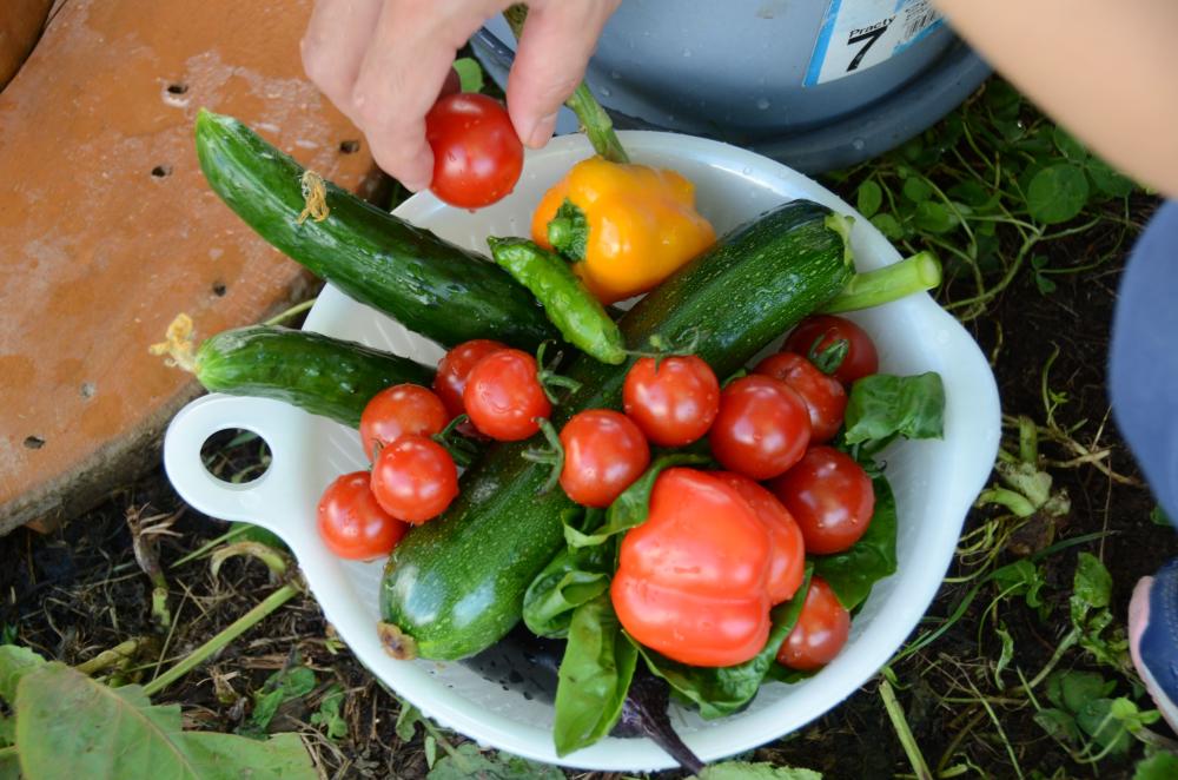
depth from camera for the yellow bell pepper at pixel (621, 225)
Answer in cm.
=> 50.5 centimeters.
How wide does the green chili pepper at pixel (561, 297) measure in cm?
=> 1.5 centimeters.
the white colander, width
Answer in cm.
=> 25.1 centimeters.
